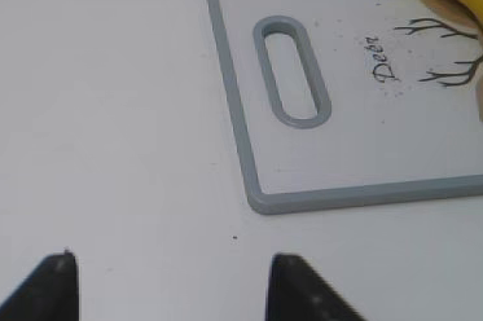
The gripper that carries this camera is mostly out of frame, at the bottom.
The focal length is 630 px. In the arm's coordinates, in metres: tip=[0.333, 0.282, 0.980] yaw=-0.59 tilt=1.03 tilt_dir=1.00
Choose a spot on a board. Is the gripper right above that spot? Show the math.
Board: pixel (350, 154)
Going straight down, the gripper lands: below the picture
Offset right in the picture ≈ 0.111 m
Offset up in the picture ≈ 0.194 m
Picture right, in the arm's axes = (cos(yaw), sin(yaw)) = (cos(-0.59), sin(-0.59)) = (0.831, -0.556)
Picture up, in the arm's axes = (-sin(yaw), cos(yaw)) = (0.556, 0.831)
Move = offset right · picture right + offset up · picture up = 0.111 · (0.831, -0.556) + 0.194 · (0.556, 0.831) = (0.200, 0.099) m
New position = tip + move = (0.333, 0.282) + (0.200, 0.099) = (0.533, 0.381) m
Length of the move = √(0.200² + 0.099²) = 0.223 m
Lined up (within 0.02 m)? 0.223 ≥ 0.02, so no
